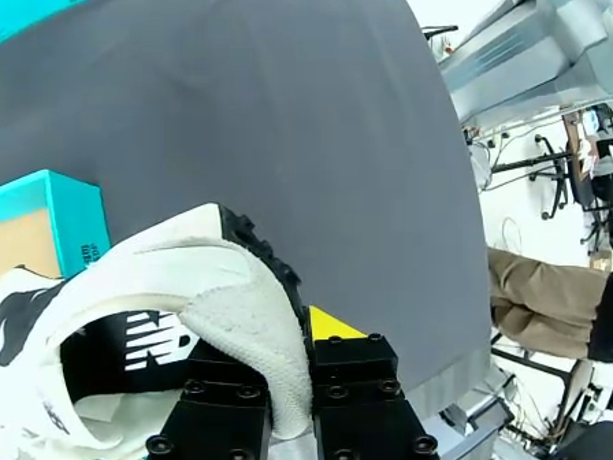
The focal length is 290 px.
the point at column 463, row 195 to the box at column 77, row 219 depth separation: 248mm
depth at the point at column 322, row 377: 80mm
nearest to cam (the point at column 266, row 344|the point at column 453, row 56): The point at column 266, row 344
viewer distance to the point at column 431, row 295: 487mm
